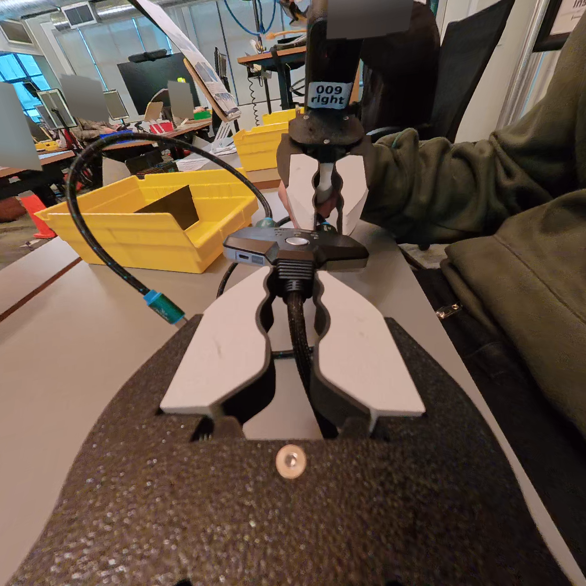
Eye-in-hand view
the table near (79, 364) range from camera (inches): 10.7
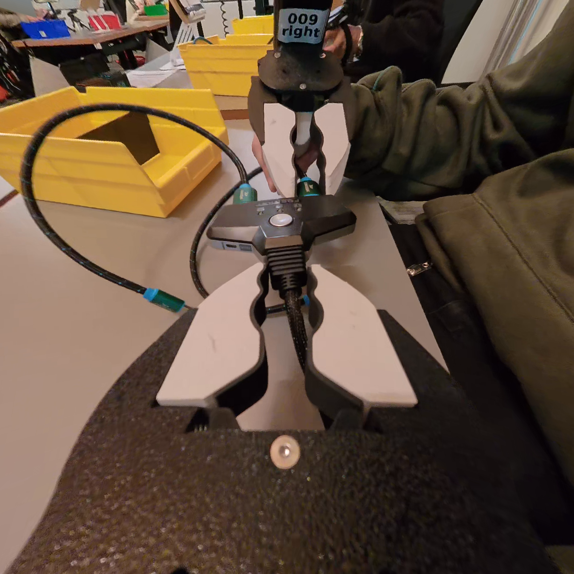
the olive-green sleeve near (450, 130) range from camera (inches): 12.1
